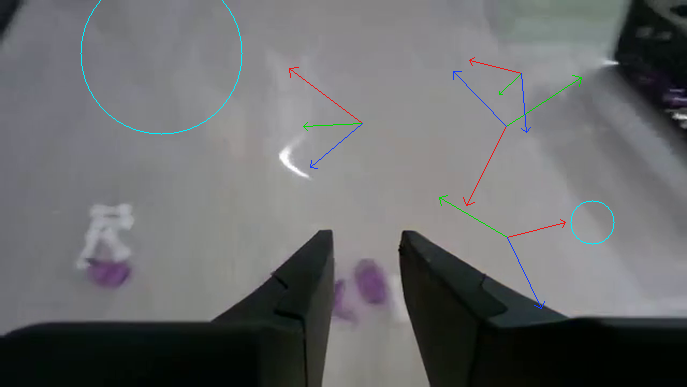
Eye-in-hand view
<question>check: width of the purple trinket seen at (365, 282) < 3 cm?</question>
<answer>Yes.</answer>
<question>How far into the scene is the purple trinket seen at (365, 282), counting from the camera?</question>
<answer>Somewhere near 19 cm.</answer>
